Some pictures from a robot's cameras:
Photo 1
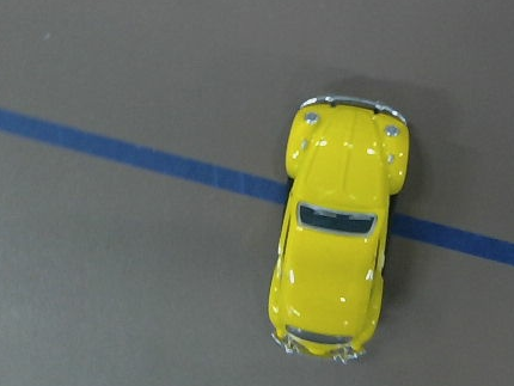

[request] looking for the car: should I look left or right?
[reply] Right.
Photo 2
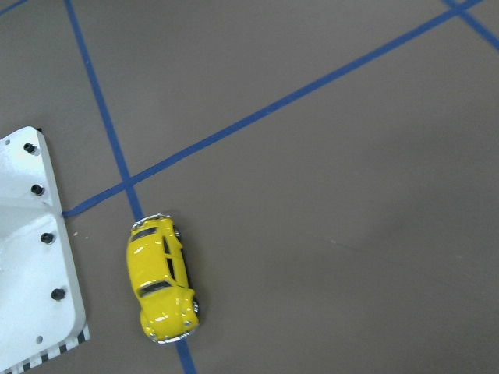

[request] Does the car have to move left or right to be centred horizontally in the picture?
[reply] Right.
